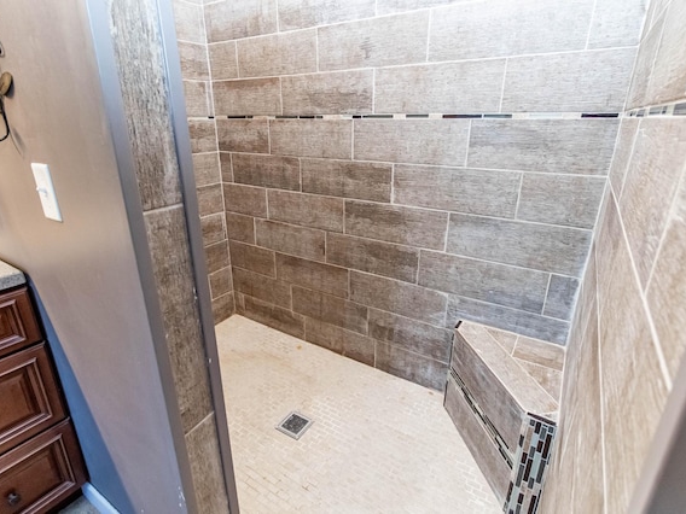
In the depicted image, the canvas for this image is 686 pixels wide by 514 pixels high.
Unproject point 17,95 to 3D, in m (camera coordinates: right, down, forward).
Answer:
(-0.69, -0.34, 0.75)

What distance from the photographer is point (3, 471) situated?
113 centimetres

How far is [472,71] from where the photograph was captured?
4.79 feet

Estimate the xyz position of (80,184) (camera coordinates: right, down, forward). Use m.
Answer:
(-0.52, -0.15, 0.71)

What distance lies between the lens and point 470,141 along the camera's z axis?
60.7 inches

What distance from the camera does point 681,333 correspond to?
0.31 meters

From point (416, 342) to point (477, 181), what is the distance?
2.89ft

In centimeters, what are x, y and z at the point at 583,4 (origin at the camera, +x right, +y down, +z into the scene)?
(79, -83, 124)

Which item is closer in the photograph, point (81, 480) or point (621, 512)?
point (621, 512)

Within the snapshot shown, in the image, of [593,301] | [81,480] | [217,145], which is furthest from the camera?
[217,145]

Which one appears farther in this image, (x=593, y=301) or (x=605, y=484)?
(x=593, y=301)

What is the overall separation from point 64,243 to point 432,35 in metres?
1.49

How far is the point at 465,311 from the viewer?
177 cm

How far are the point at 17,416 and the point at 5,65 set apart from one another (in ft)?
3.49

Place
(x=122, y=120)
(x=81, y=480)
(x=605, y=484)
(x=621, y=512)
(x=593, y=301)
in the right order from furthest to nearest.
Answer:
(x=81, y=480)
(x=593, y=301)
(x=122, y=120)
(x=605, y=484)
(x=621, y=512)

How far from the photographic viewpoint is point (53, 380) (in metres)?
1.20

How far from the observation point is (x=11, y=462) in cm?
115

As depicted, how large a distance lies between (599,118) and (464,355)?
105cm

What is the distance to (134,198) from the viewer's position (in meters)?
0.65

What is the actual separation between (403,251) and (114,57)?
4.84 ft

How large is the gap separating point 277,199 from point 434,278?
40.4 inches

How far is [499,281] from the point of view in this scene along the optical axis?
165 centimetres

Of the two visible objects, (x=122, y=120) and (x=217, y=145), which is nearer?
(x=122, y=120)
